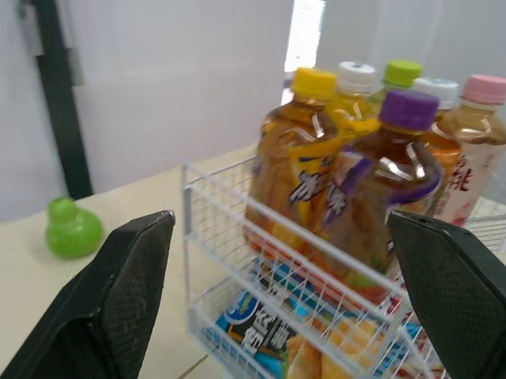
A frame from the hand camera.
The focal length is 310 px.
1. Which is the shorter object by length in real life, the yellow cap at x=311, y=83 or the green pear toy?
the yellow cap
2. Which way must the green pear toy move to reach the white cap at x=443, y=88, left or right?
right
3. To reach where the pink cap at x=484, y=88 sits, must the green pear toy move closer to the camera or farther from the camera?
closer
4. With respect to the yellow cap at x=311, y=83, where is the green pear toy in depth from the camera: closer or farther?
farther
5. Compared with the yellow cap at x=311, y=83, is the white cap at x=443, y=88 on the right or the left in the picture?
right
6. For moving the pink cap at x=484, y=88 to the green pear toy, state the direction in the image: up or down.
down
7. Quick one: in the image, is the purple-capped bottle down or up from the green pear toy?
up
